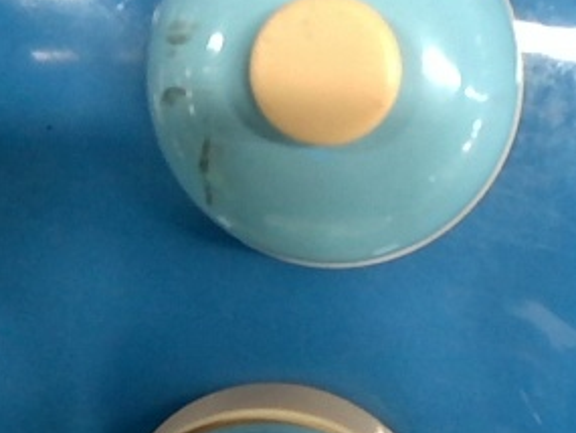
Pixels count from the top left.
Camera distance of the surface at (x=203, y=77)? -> Approximately 11.1 cm
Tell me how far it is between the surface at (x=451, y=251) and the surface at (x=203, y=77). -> Approximately 6.1 cm
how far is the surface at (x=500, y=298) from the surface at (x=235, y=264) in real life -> Approximately 5.1 cm
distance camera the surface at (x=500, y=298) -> Approximately 14.7 cm
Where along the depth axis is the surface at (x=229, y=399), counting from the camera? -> Approximately 14.9 cm
